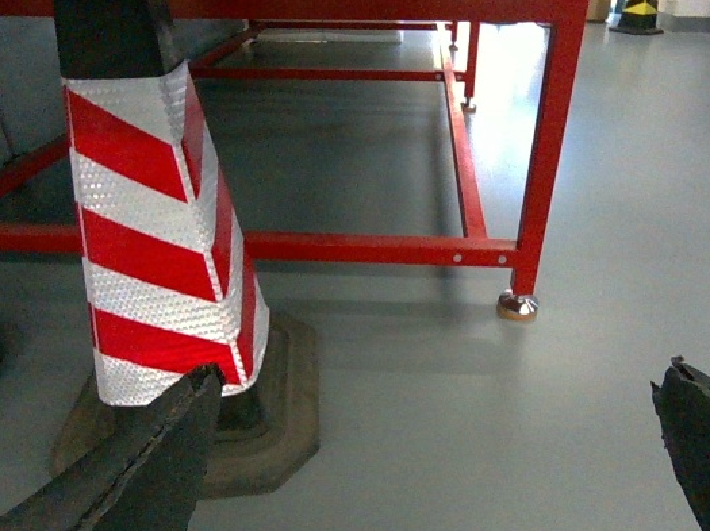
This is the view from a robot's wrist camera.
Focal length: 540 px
- Teleop here, how wide is the red strip @ x=104, y=138 so I can set the jaws?
- 2.1 in
- Depth of the red strip @ x=104, y=138 from the viewer?
- 22.7 in
